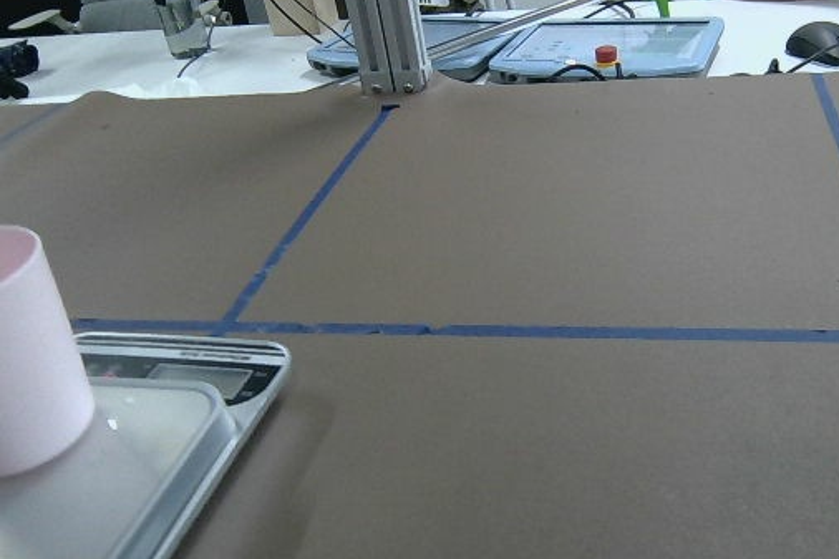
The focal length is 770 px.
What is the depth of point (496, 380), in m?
0.397
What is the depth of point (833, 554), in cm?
29.5
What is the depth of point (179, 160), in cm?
68.5
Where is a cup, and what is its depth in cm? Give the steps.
Position in the image: (45, 393)
Edge pixels: (47, 261), (47, 460)
Size in the image = 460 − 261 = 199 px
Real size ≈ 8.3 cm
Depth = focal length × real size ÷ size in the image = 770 × 8.3 ÷ 199 = 32.1 cm
